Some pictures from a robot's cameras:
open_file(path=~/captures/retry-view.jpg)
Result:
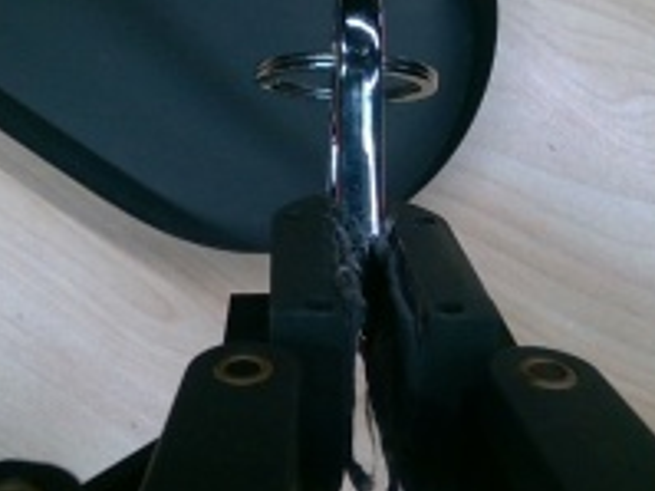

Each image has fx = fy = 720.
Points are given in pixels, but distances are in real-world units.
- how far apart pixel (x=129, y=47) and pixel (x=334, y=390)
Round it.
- The distance is about 21 centimeters.
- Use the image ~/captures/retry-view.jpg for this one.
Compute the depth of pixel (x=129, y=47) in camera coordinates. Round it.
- Somewhere near 26 centimeters.
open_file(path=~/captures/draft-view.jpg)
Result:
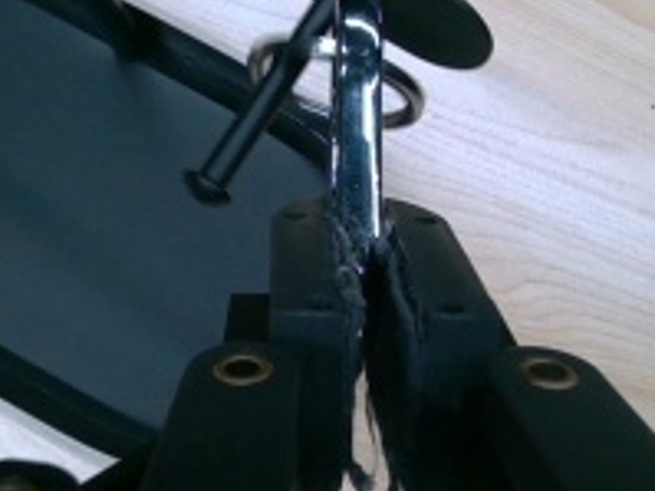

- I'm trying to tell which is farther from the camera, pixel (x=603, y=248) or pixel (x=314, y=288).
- Farther: pixel (x=603, y=248)
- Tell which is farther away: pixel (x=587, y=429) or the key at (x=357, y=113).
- The key at (x=357, y=113) is the more distant one.
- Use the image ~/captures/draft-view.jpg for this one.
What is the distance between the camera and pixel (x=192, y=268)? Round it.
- It's about 30 centimeters away.
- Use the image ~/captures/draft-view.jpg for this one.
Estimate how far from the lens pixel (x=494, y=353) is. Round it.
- Depth: 8 centimeters.
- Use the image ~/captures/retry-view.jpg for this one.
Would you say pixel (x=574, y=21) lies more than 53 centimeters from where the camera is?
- No.
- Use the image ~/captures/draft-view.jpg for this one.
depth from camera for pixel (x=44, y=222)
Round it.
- I'd estimate 30 centimeters.
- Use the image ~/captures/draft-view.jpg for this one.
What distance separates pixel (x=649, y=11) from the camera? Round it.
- Looks like 32 centimeters.
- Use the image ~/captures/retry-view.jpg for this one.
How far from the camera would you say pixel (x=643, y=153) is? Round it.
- 26 centimeters or so.
